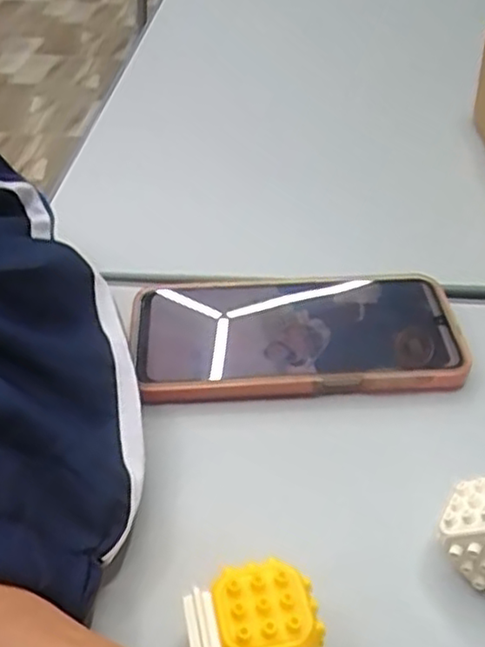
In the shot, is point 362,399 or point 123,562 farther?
point 362,399

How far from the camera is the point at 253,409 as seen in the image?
0.32 metres

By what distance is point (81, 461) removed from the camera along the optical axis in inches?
9.76

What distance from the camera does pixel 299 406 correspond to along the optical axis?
1.047 feet

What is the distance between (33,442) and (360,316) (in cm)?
18.4

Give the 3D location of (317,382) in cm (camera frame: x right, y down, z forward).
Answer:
(3.6, 2.8, 31.5)

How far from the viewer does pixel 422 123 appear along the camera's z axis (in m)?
0.69

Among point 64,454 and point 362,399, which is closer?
point 64,454

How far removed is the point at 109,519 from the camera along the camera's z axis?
23.9 centimetres

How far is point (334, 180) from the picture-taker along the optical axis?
0.98 meters

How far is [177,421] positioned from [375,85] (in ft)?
2.32

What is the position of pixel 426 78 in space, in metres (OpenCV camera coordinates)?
(0.182, -0.238, 0.683)

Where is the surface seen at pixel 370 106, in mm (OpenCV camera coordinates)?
(165, -274, 887)

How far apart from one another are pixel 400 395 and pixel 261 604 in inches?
5.88

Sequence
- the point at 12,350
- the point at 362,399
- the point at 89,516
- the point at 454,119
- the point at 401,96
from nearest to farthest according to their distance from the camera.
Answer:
1. the point at 89,516
2. the point at 12,350
3. the point at 362,399
4. the point at 454,119
5. the point at 401,96

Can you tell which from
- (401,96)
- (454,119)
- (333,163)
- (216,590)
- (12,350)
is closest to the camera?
(216,590)

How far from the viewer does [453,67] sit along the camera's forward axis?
1.974ft

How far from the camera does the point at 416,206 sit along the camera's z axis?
0.77 m

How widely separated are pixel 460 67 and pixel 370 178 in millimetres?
287

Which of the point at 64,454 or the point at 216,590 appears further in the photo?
the point at 64,454

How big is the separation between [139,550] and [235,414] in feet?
0.28

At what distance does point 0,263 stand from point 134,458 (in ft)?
0.34

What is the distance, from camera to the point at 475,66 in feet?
1.82
